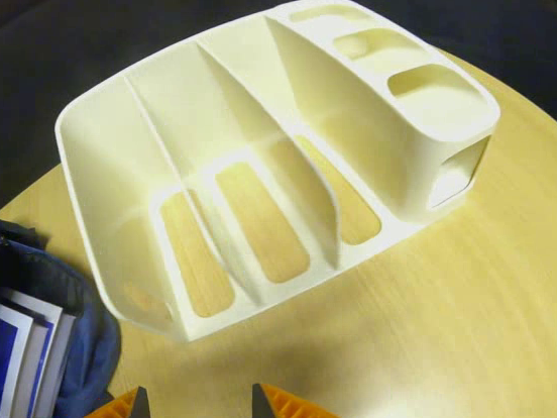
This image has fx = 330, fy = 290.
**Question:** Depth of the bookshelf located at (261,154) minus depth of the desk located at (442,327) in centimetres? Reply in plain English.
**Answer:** Relative to the camera, the bookshelf located at (261,154) is deeper than the desk located at (442,327) by 14.2 centimeters.

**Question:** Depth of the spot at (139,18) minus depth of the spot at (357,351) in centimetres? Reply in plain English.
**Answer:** Relative to the camera, the spot at (139,18) is deeper than the spot at (357,351) by 12.0 centimeters.

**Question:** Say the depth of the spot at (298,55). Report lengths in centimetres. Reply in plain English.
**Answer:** Seen from the camera, the spot at (298,55) lies at a depth of 28.3 centimeters.

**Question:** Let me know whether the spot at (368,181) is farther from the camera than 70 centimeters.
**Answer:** No.

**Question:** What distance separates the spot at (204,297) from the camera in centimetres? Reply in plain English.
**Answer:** Along the camera's viewing axis, the spot at (204,297) is 30.6 centimeters out.

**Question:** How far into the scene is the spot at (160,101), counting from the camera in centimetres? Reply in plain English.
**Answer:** The camera is separated from the spot at (160,101) by 29.4 centimeters.

